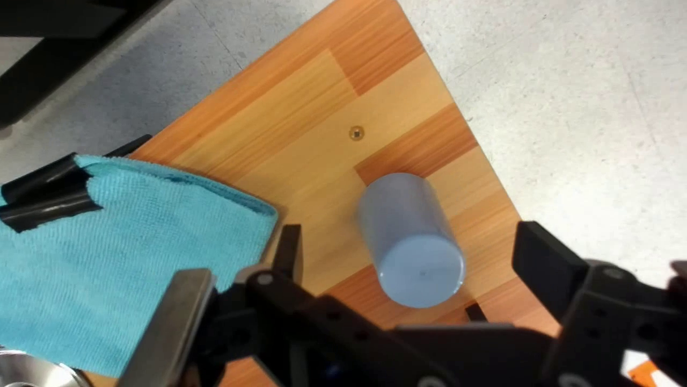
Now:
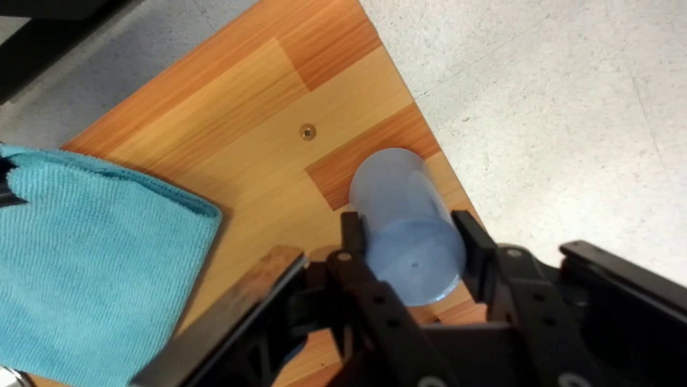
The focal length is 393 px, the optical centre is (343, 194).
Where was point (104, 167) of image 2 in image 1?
[170, 173]
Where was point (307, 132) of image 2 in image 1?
[356, 133]
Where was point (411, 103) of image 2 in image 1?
[451, 103]
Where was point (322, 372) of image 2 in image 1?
hidden
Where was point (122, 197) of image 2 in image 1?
[187, 200]
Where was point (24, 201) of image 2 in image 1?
[100, 207]
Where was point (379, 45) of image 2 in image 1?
[422, 52]
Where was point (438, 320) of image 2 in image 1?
[475, 304]
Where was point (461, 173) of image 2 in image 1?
hidden
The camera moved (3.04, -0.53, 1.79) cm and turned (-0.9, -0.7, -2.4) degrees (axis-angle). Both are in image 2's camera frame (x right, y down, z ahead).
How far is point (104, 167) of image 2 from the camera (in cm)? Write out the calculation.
Match in image 1: (170, 173)
Lens distortion: small
Corrected for the turn = (170, 173) rotated by (0.9, 0.7, 2.4) degrees = (177, 160)
Parallax in x = 177 − 104 = 73 px
Pixels from centre = 177 − 343 = -166 px
Depth = (focal length × move right − pixels from centre × move ahead) ÷ parallax = (393 × 3.04 − (-166) × 1.79) ÷ 73 = (1194.72 − (-297.14)) ÷ 73 = 1491.86 ÷ 73 = 20.4 cm
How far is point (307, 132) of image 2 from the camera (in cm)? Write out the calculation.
Match in image 1: (356, 133)
Lens distortion: small
Corrected for the turn = (356, 133) rotated by (0.9, 0.7, 2.4) degrees = (364, 127)
Parallax in x = 364 − 307 = 57 px
Pixels from centre = 364 − 343 = 21 px
Depth = (focal length × move right − pixels from centre × move ahead) ÷ parallax = (393 × 3.04 − 21 × 1.79) ÷ 57 = (1194.72 − 37.59) ÷ 57 = 1157.13 ÷ 57 = 20.3 cm
